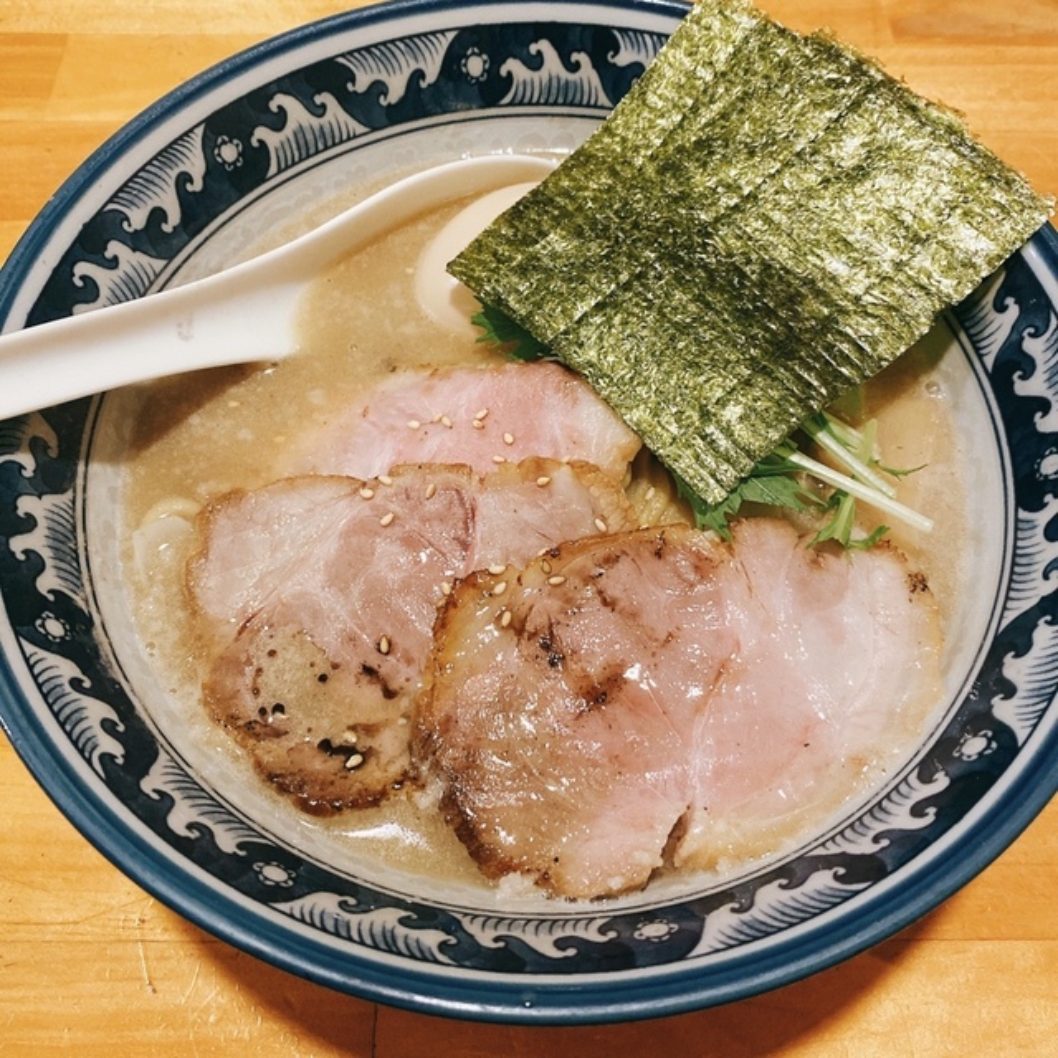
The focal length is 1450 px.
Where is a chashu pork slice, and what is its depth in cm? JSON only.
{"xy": [668, 698], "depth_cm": 27.7}
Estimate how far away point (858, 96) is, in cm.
29.9
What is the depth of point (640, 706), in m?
0.275
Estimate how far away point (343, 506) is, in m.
0.297
